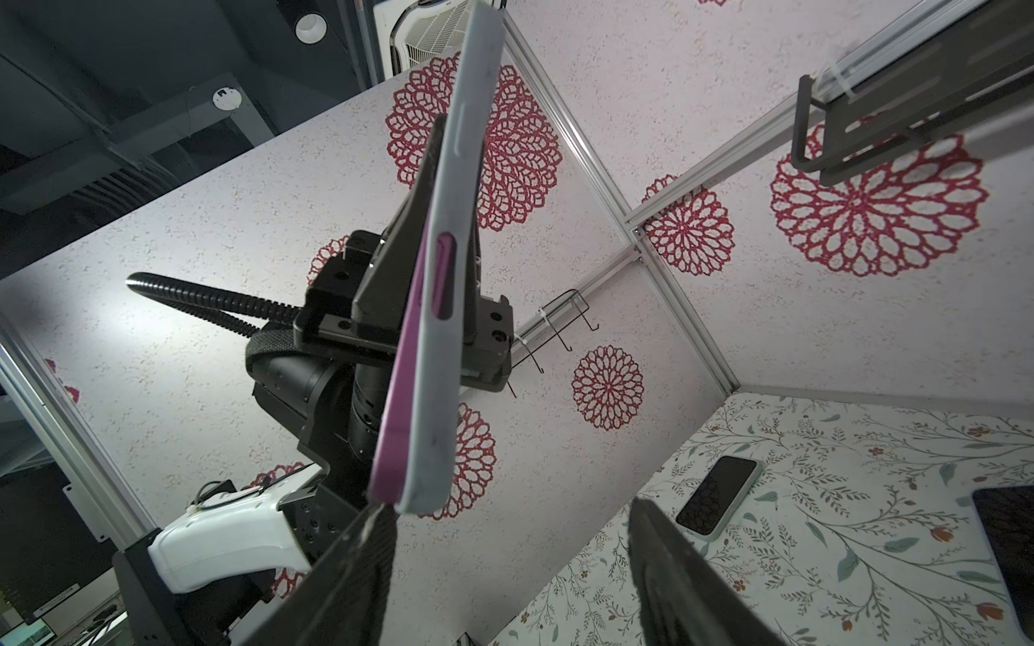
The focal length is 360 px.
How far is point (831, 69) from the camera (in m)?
0.39
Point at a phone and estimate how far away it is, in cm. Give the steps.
Position in the image: (719, 494)
Endpoints: (702, 481), (737, 506)
Span in pixels = √((737 - 702)² + (506 - 481)²) = 43 px
Real span ≈ 6.4 cm
Depth = focal length · real span / span in pixels = 360 · 6.4 / 43 = 53.6 cm
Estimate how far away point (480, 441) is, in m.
0.72
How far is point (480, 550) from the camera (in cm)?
70.0
